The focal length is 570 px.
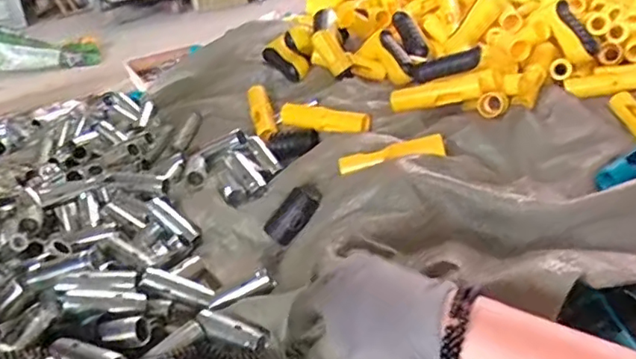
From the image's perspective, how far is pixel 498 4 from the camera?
34.26 inches

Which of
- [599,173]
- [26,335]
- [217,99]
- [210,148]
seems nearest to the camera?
[26,335]

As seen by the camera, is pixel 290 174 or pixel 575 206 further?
pixel 290 174

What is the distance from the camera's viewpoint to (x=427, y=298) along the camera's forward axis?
0.361 m

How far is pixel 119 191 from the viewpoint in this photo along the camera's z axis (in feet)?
2.361

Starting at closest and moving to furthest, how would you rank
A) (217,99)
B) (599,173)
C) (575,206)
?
(575,206) < (599,173) < (217,99)

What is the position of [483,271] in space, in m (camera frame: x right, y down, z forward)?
(0.147, 0.081, 0.506)

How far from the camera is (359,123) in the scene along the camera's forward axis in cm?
71.9

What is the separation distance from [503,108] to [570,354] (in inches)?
16.98

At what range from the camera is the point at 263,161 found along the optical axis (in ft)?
2.397

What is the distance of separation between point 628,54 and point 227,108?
1.899ft

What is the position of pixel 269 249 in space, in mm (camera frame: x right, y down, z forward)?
(-54, 77, 626)

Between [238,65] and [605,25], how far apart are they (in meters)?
0.560

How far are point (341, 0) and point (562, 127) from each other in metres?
0.557

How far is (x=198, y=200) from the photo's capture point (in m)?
0.679

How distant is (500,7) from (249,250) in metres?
0.538

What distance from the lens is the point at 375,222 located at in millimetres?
538

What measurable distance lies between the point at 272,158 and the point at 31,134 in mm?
451

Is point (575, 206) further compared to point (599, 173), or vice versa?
point (599, 173)

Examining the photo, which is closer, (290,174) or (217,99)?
(290,174)

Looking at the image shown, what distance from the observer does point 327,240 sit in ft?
1.799

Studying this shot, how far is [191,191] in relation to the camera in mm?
705

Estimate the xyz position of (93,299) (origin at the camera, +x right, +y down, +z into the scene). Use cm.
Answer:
(-19.8, 10.6, 50.5)
